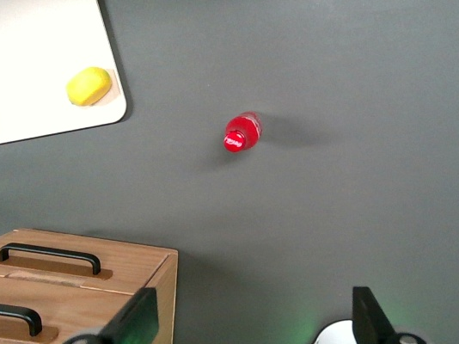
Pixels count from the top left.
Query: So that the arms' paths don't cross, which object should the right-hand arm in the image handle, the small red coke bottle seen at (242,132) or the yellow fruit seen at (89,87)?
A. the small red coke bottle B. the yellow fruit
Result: A. the small red coke bottle
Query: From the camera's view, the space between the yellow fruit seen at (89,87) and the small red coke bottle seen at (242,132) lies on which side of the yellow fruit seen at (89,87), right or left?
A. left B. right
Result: B. right
